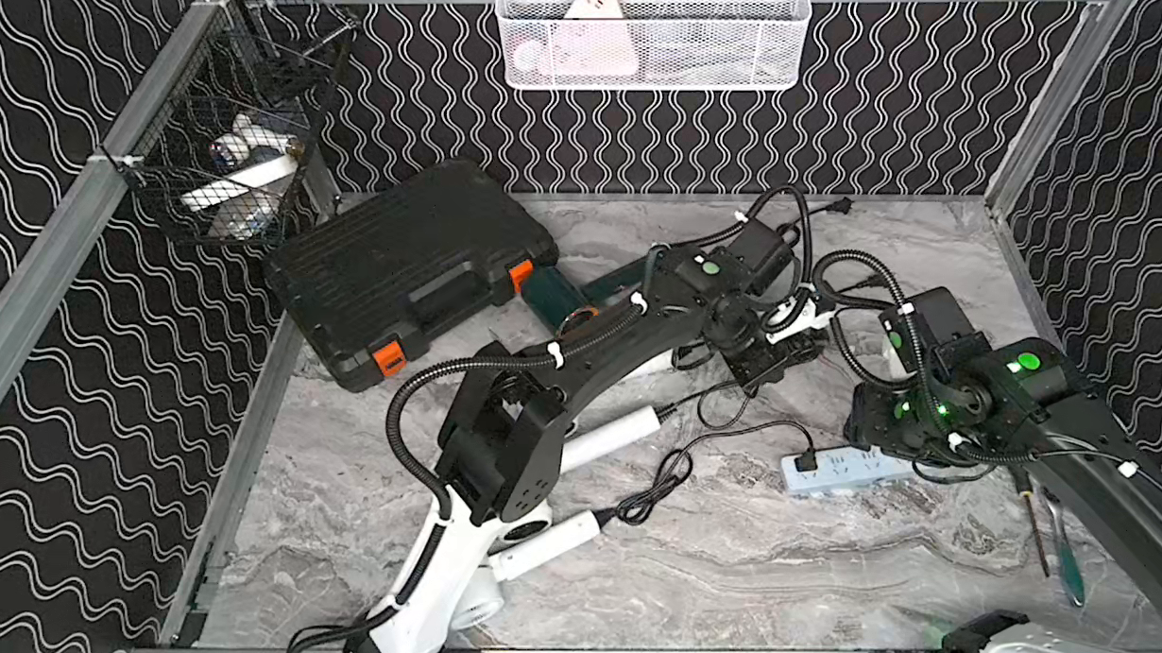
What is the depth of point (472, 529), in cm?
58.0
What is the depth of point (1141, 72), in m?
0.935
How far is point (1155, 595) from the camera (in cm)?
45.4
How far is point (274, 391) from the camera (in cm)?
103.5
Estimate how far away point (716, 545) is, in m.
0.864
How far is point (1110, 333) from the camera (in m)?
0.980
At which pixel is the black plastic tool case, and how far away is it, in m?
(371, 283), 1.029 m
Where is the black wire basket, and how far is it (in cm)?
(220, 152), 85.2 cm
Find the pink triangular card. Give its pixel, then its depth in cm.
(594, 32), 93.3 cm
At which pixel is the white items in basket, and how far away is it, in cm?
(259, 164), 77.9 cm
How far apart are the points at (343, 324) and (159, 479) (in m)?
0.275
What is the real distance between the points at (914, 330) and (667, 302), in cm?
21.9
